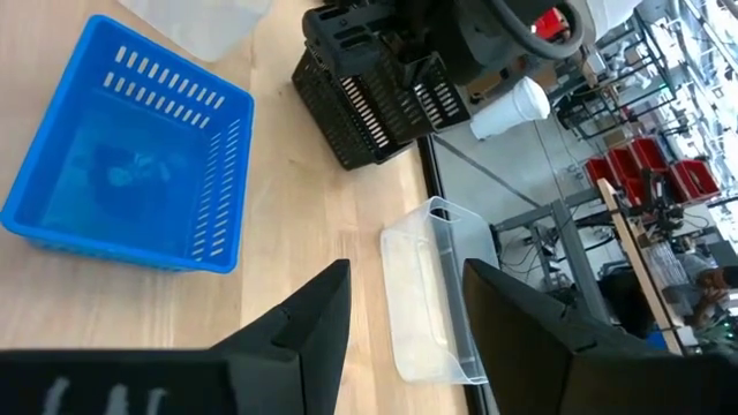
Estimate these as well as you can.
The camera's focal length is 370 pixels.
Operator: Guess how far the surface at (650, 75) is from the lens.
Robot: 160.0 inches
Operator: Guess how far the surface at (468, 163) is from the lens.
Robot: 118.1 inches
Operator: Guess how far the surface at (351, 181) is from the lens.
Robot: 17.7 inches
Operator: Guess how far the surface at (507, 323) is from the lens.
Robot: 3.1 inches
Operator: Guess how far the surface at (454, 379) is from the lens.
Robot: 13.2 inches
